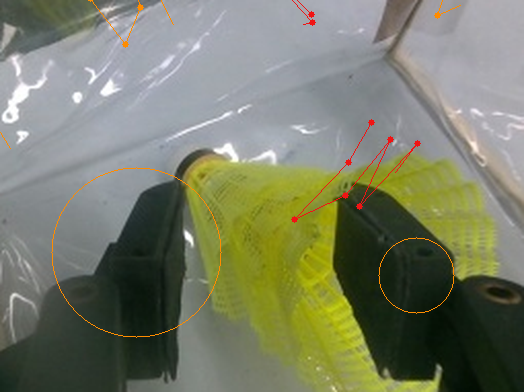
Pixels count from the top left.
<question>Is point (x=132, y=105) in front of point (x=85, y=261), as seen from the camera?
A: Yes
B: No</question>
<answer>B</answer>
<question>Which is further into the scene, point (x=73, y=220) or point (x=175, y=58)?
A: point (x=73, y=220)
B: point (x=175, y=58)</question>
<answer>B</answer>
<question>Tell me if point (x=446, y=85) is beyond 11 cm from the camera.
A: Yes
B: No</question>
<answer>A</answer>
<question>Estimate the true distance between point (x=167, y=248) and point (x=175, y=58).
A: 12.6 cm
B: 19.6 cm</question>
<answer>B</answer>
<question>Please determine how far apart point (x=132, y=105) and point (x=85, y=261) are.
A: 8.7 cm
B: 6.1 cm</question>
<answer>A</answer>
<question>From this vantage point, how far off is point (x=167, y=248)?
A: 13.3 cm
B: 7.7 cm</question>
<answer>B</answer>
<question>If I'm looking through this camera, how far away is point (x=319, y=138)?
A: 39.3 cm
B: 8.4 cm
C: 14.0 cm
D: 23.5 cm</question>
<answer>D</answer>
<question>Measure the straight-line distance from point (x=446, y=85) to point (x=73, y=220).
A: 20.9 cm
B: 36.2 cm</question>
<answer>A</answer>
